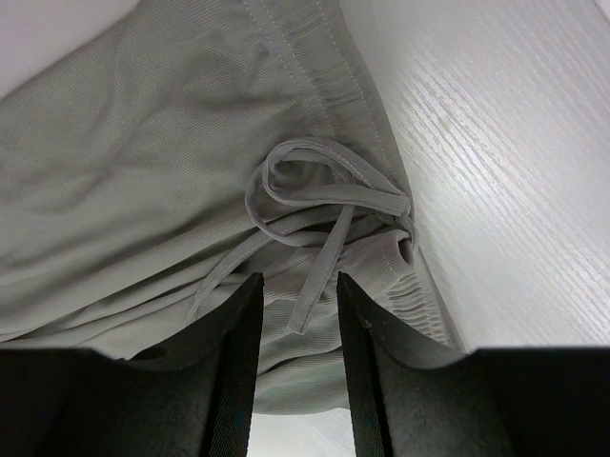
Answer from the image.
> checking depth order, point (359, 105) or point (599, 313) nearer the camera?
Point (359, 105), it seems.
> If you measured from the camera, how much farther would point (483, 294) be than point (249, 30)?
I'd say 1.7 inches.
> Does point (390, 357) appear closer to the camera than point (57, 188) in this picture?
Yep.
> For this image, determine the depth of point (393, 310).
Point (393, 310) sits about 8.9 inches away.
